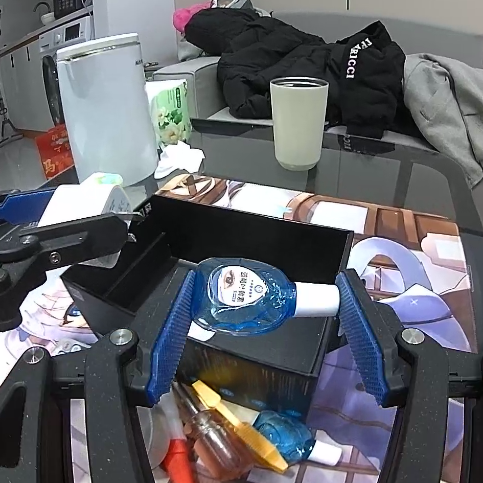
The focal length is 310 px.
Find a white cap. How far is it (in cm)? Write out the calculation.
Position in the image: (318, 299)
Opposite edges: (316, 317), (318, 283)
Size in pixels = sqrt((318 - 316)^2 + (317 - 283)^2) = 34 px
Actual size: about 1.3 cm
Distance from the camera = focal length * actual size / size in pixels = 310 * 1.3 / 34 = 11.9 cm
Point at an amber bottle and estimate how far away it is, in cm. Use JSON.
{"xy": [215, 438], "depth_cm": 13.6}
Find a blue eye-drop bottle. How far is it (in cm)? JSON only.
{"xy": [246, 294], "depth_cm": 10.6}
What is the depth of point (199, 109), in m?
0.977
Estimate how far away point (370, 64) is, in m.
0.761
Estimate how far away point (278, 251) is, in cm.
24.9
